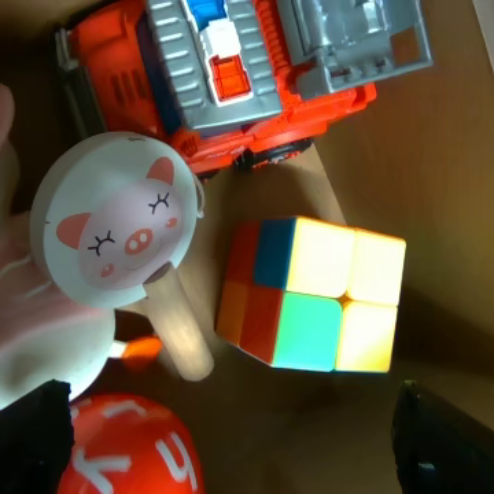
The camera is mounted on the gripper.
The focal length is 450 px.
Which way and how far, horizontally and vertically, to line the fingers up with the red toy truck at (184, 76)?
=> 0.010 m left, 0.062 m up.
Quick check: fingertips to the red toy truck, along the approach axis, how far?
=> Approximately 0.049 m.
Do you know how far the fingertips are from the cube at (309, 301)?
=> Approximately 0.064 m.
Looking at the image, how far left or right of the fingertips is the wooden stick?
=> 0.023 m left.
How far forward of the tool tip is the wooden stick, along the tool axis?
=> Approximately 0.080 m.
